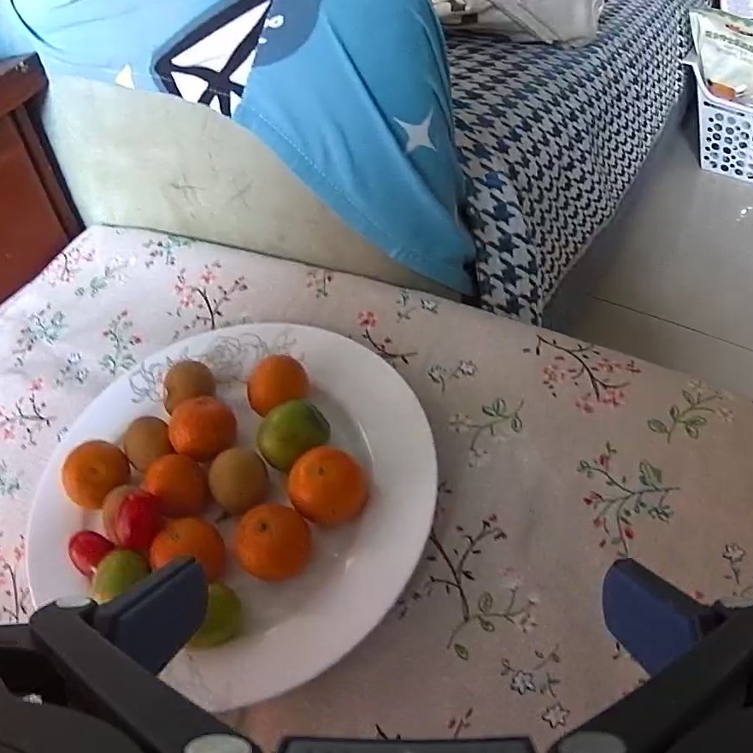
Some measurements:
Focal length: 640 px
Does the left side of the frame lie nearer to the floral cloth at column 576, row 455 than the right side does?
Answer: No
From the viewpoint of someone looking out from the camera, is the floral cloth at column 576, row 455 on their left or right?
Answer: Right
